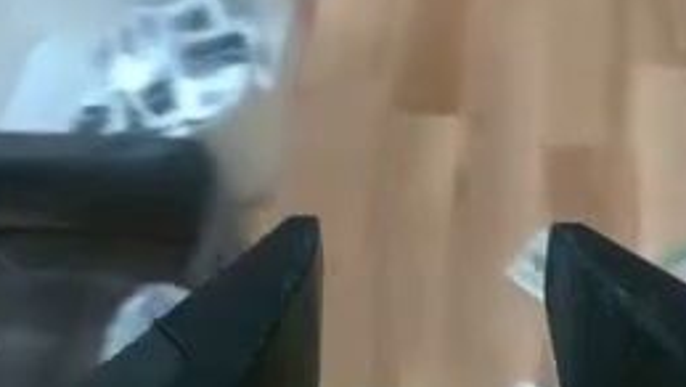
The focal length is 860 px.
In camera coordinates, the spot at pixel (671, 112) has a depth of 417 millimeters.
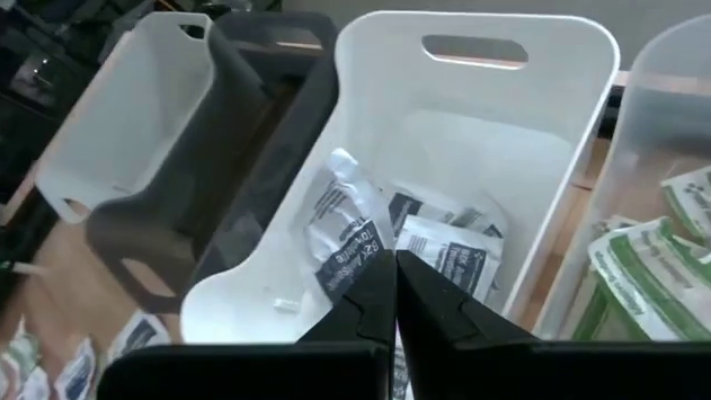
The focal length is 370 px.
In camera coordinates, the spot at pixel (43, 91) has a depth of 2666 millimeters.
